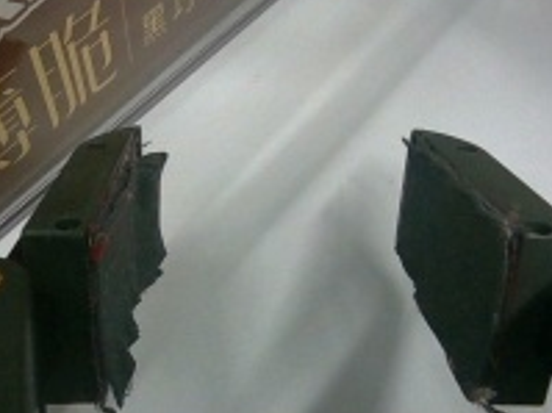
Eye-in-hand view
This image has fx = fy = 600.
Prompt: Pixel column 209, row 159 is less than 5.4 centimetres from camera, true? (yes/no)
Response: No

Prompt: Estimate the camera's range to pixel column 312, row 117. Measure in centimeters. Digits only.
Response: 13.8

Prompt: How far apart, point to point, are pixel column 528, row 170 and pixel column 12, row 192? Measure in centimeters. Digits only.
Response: 10.7

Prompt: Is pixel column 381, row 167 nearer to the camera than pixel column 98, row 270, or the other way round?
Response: pixel column 98, row 270

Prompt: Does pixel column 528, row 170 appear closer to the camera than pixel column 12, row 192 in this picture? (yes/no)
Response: No

